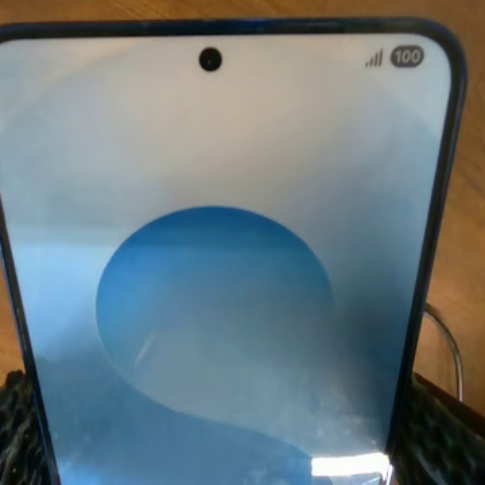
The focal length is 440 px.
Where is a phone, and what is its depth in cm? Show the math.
Pixel: (216, 152)
Opposite edges: (0, 251), (433, 251)
Size in pixels = 433 - 0 = 433 px
Physical size ≈ 7.6 cm
Distance from the camera = focal length * physical size / size in pixels = 440 * 7.6 / 433 = 7.7 cm
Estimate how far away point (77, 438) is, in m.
0.091
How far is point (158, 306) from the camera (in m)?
0.081
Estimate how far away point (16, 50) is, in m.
0.066
